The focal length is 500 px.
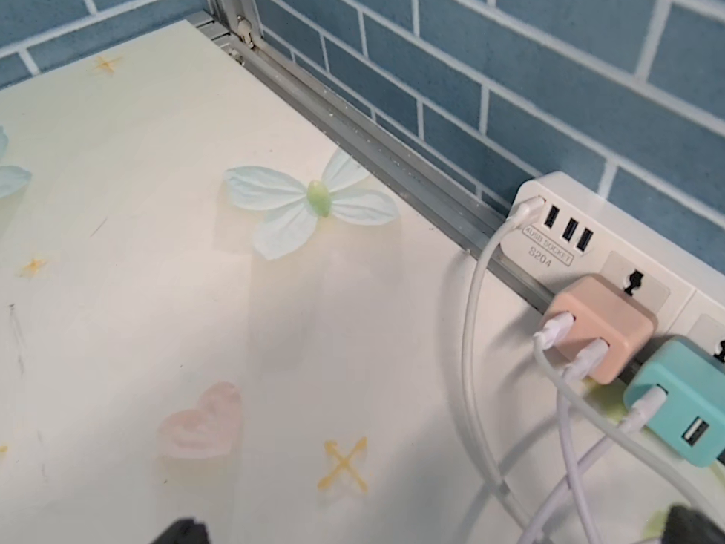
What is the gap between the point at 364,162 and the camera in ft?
1.119

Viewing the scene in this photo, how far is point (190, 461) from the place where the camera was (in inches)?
9.32

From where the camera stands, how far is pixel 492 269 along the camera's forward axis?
0.928 feet

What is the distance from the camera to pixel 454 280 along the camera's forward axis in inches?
10.86

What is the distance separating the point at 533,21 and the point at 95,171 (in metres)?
0.297

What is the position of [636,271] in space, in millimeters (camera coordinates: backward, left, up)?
(-242, -142, 0)

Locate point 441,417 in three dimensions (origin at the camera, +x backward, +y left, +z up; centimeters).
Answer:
(-23.4, -3.8, -6.3)

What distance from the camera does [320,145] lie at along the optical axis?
355mm

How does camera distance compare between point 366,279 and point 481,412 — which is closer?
point 481,412

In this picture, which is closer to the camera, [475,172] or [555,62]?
[555,62]

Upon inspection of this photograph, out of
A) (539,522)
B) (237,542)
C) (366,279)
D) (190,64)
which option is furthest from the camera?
(190,64)

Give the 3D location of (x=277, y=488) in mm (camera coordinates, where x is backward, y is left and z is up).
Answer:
(-225, 35, -86)

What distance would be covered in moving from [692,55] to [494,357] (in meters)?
0.154

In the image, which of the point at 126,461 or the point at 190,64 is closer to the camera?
the point at 126,461

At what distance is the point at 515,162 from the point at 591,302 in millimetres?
122

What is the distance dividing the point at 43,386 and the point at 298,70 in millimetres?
332

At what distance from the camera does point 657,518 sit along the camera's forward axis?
19.6 centimetres

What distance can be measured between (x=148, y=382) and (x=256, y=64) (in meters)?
0.288

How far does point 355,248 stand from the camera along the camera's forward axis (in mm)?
298

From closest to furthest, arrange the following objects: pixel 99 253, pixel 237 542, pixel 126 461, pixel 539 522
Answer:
pixel 539 522 → pixel 237 542 → pixel 126 461 → pixel 99 253

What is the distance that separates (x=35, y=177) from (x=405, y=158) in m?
0.252

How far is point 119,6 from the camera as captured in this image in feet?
1.494

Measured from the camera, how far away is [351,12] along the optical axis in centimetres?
37.5
